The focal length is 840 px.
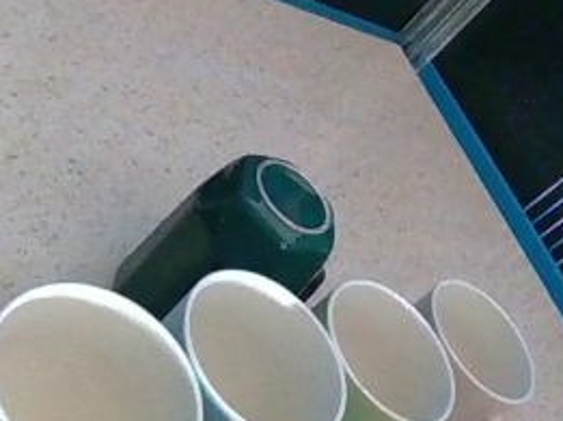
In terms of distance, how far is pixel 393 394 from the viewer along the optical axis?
0.423 meters

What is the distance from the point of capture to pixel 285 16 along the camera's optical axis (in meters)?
0.834

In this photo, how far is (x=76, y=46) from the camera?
588mm

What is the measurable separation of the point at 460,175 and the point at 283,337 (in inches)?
20.65

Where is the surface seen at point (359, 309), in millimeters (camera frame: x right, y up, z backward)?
(40, -51, -426)

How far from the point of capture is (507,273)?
0.788 meters

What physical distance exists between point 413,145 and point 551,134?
18.4 cm

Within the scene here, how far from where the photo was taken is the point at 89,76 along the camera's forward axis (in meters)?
0.577

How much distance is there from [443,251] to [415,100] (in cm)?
23.5

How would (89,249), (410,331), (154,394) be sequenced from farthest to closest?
1. (89,249)
2. (410,331)
3. (154,394)

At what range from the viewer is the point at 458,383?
431mm

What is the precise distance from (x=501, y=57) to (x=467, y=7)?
0.237 ft

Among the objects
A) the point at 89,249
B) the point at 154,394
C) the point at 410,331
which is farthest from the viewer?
the point at 89,249

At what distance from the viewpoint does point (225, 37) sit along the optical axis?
72.8 cm

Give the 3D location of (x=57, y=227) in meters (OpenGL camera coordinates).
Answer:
(-0.123, -0.010, -0.470)

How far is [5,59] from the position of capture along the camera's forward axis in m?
0.533

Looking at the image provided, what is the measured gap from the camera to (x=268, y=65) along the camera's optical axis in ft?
2.452

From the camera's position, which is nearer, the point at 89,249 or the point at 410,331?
the point at 410,331

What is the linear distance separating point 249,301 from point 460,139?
2.037 feet

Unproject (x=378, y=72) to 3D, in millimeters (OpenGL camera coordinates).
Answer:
(103, 144, -892)

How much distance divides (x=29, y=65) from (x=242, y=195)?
21.4 centimetres
